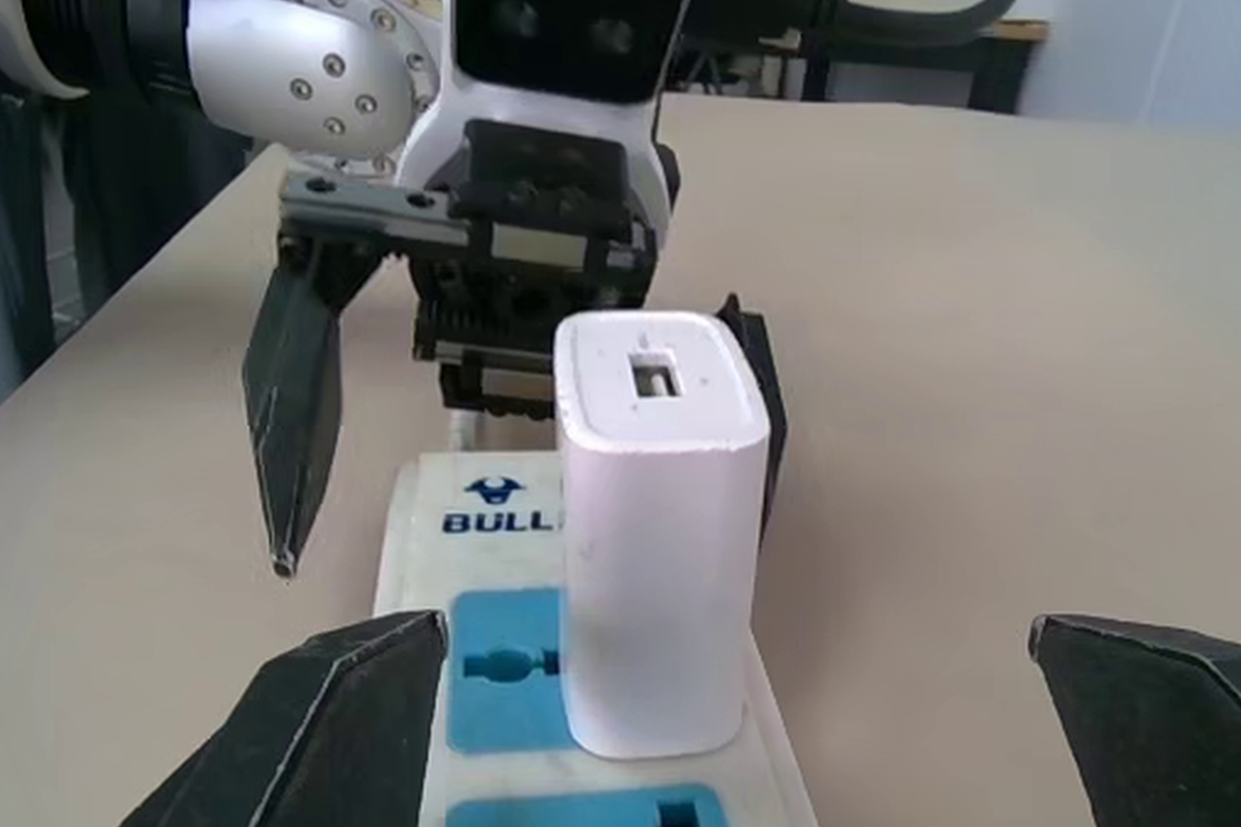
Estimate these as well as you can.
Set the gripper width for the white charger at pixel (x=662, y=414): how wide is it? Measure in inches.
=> 0.9 inches
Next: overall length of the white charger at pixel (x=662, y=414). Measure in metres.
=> 0.061 metres
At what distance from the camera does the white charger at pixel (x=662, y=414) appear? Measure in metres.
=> 0.115 metres
